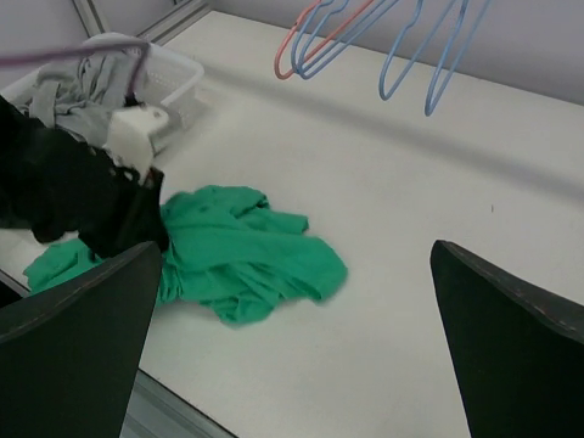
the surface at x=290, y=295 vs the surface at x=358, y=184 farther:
The surface at x=358, y=184.
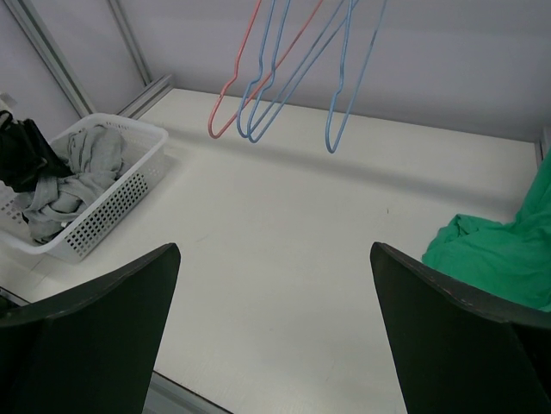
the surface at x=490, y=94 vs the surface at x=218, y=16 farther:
The surface at x=218, y=16.
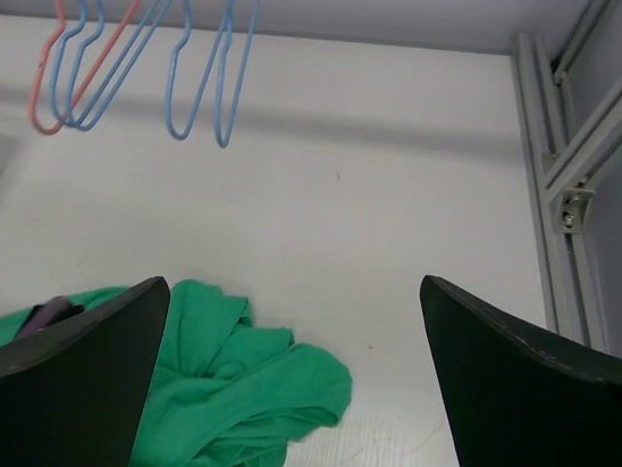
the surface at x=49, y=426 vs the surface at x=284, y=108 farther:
The surface at x=284, y=108.
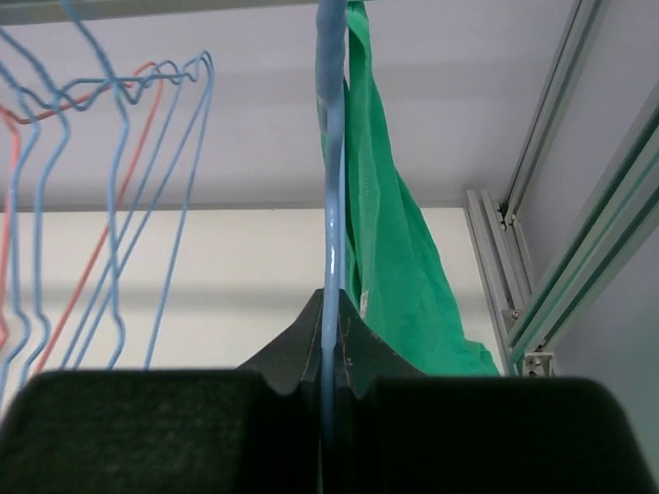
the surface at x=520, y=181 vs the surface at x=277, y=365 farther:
The surface at x=520, y=181.
